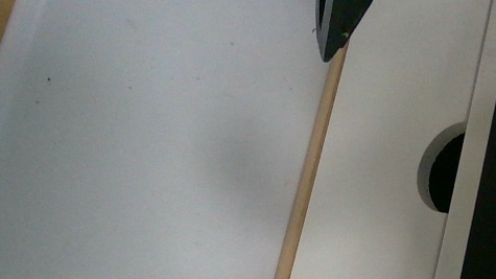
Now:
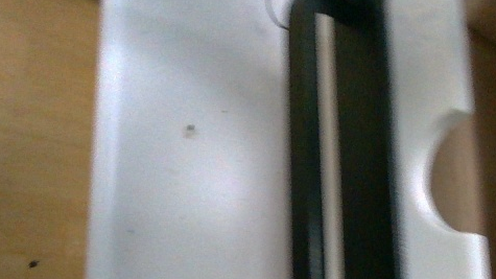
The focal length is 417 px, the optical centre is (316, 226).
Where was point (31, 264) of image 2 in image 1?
hidden
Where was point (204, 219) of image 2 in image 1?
[160, 100]
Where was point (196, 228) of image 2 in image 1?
[147, 107]
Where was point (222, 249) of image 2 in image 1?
[176, 145]
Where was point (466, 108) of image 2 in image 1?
moved
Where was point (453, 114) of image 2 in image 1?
moved
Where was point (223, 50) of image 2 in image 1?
out of view
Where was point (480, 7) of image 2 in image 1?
out of view
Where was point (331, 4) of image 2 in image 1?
out of view
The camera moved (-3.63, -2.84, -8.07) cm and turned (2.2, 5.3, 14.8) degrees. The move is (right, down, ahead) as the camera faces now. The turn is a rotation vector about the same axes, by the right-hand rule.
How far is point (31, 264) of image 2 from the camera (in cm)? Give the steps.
In image 1: hidden, so can't triangulate
Depth ~ 83.6 cm
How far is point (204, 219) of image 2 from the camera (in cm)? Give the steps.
In image 1: (160, 100)
Lens distortion: small
Corrected for the turn = (160, 100) rotated by (-2.2, -5.3, -14.8) degrees = (90, 162)
Parallax in x = 90 - 204 = -114 px
Pixels from centre = 90 - 316 = -226 px
Depth = (focal length * move right - pixels from centre * move ahead) / parallax = (417 * (-3.63) - (-226) * (-8.07)) / (-114) = (-1513.71 - 1823.82) / (-114) = -3337.53 / (-114) = 29.3 cm
